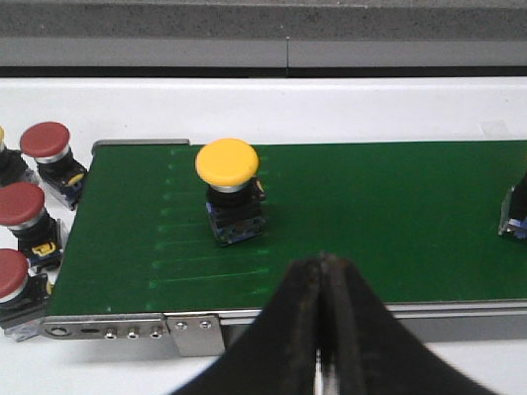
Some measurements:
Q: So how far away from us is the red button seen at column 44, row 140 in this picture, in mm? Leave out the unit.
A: 394
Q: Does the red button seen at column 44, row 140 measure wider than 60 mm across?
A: No.
